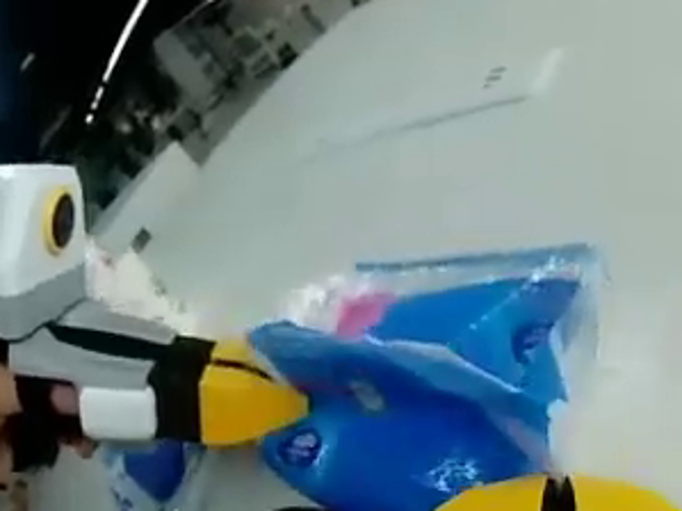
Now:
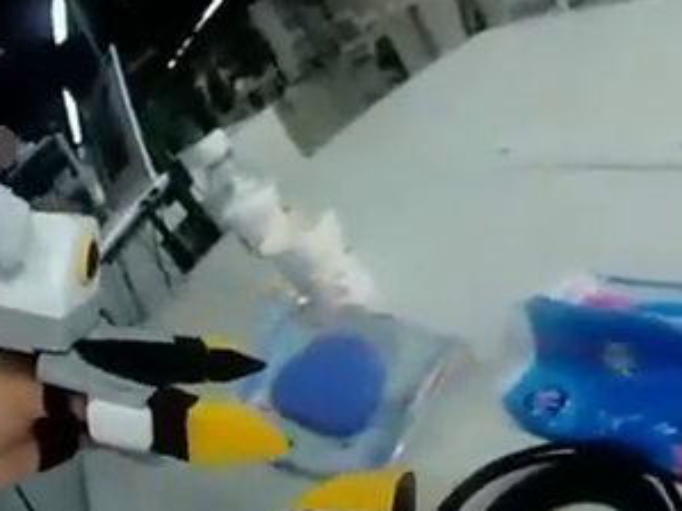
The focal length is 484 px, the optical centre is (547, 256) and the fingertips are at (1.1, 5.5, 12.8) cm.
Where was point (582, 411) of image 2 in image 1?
[338, 455]
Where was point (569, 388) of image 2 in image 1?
[322, 430]
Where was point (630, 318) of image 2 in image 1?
[353, 348]
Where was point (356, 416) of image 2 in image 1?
[169, 477]
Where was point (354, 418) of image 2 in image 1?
[168, 480]
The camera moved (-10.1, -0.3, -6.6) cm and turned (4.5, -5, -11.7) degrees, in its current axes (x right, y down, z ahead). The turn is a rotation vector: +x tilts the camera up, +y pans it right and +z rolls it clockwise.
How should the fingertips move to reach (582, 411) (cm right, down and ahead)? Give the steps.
Match in image 1: (338, 455)
Lens distortion: too large to triangulate
Estimated depth: about 22.5 cm
Right of the camera: about 1.7 cm
Down from the camera: about 7.5 cm
Offset = (right, down, depth) - fingertips = (1.7, 7.5, 22.5) - (1.1, 5.5, 12.8) = (0.6, 2.0, 9.7) cm
Between the fingers? no
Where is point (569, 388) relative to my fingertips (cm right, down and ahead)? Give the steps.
Match in image 1: (322, 430)
Lens distortion: too large to triangulate
Estimated depth: about 23.9 cm
Right of the camera: about 1.1 cm
Down from the camera: about 6.7 cm
Offset = (right, down, depth) - fingertips = (1.1, 6.7, 23.9) - (1.1, 5.5, 12.8) = (0.0, 1.2, 11.1) cm
Between the fingers? no
